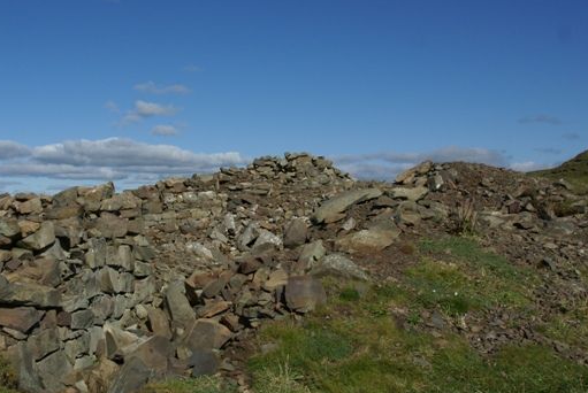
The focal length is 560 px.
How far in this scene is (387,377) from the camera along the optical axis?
8.40m

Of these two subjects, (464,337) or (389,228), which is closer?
(464,337)

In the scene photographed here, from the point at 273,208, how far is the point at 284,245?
10.3ft

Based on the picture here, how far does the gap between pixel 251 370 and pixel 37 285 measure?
5.26 m

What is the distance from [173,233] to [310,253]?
4.89 metres

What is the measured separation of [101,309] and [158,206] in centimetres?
526

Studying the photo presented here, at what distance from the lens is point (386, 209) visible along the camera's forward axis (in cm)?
1631

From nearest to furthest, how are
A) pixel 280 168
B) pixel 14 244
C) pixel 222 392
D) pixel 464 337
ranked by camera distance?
pixel 222 392 < pixel 464 337 < pixel 14 244 < pixel 280 168

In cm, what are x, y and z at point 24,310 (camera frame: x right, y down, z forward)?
(-536, 229, 1058)

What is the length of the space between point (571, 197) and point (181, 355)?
15.2 meters

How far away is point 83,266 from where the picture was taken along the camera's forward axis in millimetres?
12632

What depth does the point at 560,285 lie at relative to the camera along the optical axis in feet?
40.6

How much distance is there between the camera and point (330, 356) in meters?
9.02

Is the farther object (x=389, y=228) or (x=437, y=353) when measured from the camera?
(x=389, y=228)

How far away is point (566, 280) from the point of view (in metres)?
12.7

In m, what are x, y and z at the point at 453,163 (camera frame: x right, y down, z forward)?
(5.74, -1.18, 21.05)

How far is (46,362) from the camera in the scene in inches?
392

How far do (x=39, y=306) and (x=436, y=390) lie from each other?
7647 millimetres

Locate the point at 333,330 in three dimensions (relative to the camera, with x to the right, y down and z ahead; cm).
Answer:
(66, 233, 979)

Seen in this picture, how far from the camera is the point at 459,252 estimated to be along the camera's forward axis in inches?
541

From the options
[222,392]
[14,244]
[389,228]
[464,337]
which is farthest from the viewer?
[389,228]

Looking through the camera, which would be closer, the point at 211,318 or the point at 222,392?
the point at 222,392

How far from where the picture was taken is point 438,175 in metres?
19.5
